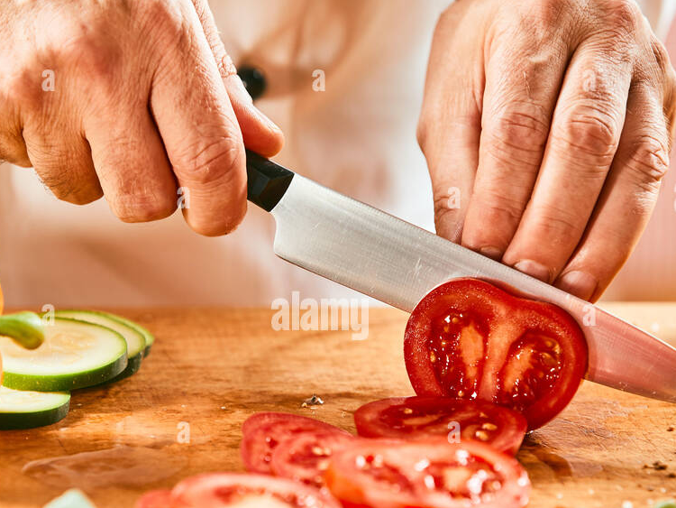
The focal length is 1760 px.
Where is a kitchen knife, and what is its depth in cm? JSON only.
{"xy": [436, 262], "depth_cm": 71.3}
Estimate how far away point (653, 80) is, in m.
0.751
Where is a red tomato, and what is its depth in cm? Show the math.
Position in the image: (430, 490)
Endpoints: (324, 478), (526, 504)
Size in the image = sqrt((526 - 324)**2 + (504 - 478)**2) = 204 px
Actual size ~ 7.0 cm
Distance = focal length * actual size / size in the image = 1760 * 7.0 / 204 = 60.4 cm
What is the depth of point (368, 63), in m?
0.934
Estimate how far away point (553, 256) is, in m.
0.713
